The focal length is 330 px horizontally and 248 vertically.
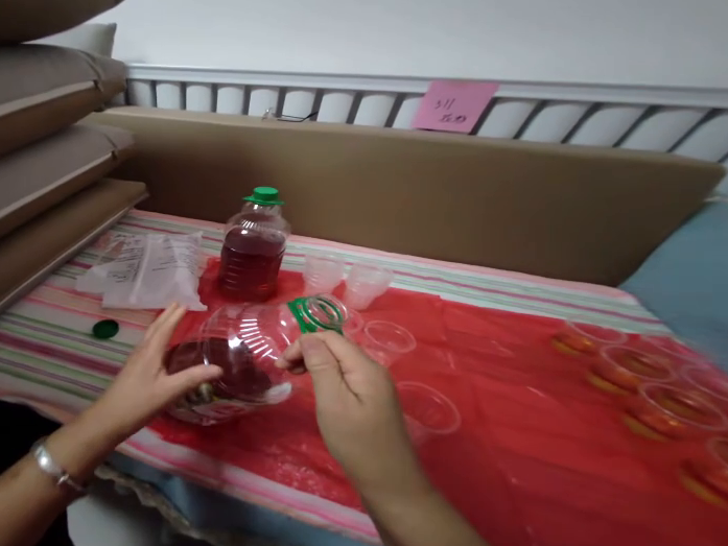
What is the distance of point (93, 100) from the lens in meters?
0.40

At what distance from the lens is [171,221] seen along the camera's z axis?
2.575 ft

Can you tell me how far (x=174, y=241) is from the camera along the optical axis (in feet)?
2.04

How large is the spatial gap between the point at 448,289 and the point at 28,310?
0.83 metres

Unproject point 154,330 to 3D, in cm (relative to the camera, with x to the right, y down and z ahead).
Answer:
(-18.7, 8.0, 27.9)

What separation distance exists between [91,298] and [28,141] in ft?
1.24

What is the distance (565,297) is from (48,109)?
3.663 ft

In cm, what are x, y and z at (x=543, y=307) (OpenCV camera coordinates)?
(32.0, 7.8, 89.4)

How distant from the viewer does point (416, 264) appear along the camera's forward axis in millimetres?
939

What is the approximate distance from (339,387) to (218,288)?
48.5cm

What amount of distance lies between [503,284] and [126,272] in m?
0.83

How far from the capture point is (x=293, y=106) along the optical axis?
849mm

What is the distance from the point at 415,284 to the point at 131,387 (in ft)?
2.14

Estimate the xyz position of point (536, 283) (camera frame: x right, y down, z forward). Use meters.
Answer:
(0.361, 0.019, 1.024)

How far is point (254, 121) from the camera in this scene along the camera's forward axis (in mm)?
753

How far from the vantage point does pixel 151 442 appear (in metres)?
0.37

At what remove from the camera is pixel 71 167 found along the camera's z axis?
0.44 m

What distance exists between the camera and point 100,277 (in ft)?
1.70
